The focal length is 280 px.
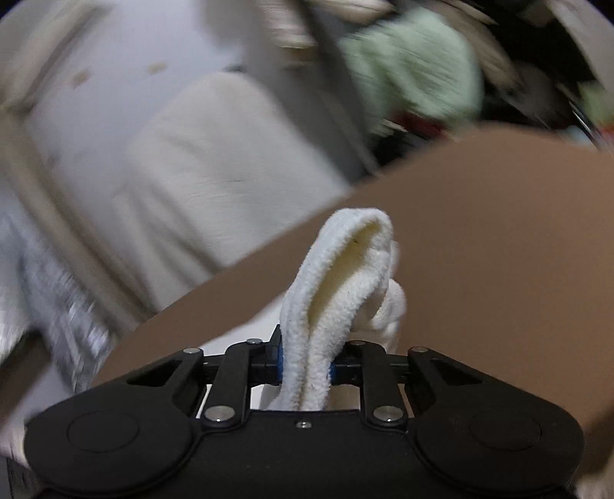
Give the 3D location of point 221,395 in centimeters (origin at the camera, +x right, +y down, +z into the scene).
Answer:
(-2.0, 3.3, 6.4)

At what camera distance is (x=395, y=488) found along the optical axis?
0.114ft

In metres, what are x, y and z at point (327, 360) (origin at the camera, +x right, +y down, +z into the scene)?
(0.010, 0.036, 0.103)

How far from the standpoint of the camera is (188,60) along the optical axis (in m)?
0.885

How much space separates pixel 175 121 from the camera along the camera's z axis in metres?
0.785

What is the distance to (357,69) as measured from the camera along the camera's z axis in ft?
2.425

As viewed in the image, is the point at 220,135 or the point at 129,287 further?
the point at 129,287

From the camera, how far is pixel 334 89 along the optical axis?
0.840 m

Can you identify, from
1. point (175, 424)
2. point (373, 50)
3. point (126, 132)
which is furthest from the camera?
point (126, 132)

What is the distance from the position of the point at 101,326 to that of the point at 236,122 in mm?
1025

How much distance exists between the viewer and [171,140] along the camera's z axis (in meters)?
0.796

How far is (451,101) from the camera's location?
75.0cm

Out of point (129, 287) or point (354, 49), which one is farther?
point (129, 287)

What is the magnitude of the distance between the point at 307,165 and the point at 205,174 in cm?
31.2

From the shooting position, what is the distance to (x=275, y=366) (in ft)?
0.316

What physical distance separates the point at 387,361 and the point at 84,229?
147.8 cm

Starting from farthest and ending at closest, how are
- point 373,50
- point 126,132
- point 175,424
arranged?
point 126,132, point 373,50, point 175,424

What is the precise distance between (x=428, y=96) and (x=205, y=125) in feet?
2.471

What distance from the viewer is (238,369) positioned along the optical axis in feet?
0.260

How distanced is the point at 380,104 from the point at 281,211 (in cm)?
50.3

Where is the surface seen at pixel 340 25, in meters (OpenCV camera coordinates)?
(0.118, -0.721, 0.612)

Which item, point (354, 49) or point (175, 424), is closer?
point (175, 424)

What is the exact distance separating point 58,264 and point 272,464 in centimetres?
141.1
